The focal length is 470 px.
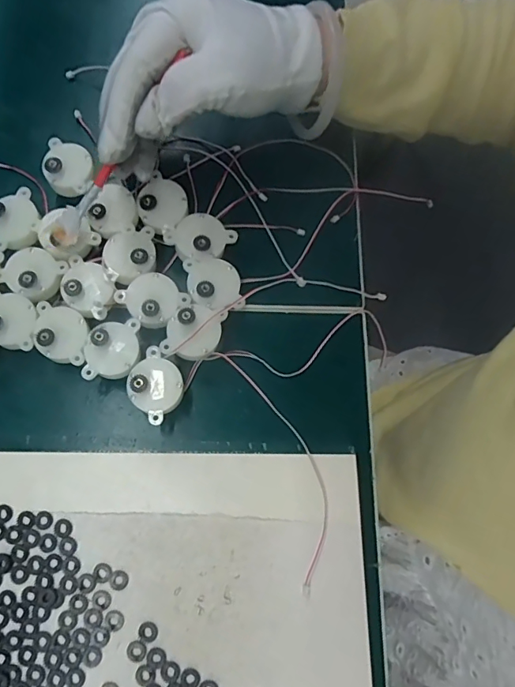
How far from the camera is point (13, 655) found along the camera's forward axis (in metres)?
0.234

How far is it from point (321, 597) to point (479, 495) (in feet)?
0.333

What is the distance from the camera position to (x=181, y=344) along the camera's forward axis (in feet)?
0.910

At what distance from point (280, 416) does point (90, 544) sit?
0.444 ft

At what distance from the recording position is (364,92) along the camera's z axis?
12.23 inches

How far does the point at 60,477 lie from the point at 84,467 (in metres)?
0.015

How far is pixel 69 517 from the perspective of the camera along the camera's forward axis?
0.856 feet

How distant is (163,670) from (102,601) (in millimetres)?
49

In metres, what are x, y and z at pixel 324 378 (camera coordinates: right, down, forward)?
(0.041, 0.023, 0.305)

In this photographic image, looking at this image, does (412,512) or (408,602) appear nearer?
(412,512)

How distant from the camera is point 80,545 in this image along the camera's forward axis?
25.7cm

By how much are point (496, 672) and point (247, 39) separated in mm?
332

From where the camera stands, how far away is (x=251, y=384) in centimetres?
29.8

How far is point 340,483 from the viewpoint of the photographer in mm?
285

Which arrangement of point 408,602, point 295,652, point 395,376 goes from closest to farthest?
point 295,652 → point 408,602 → point 395,376

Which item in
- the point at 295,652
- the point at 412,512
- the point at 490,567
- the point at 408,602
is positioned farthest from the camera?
the point at 408,602

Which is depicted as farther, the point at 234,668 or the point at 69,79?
the point at 69,79

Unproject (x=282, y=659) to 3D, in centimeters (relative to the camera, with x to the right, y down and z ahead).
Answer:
(1.4, 17.2, 24.9)

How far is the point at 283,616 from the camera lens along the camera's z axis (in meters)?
0.256

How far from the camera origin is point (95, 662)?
238 mm

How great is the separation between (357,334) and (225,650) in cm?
20.4

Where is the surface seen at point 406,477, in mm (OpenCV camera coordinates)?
(92, 84, 303)
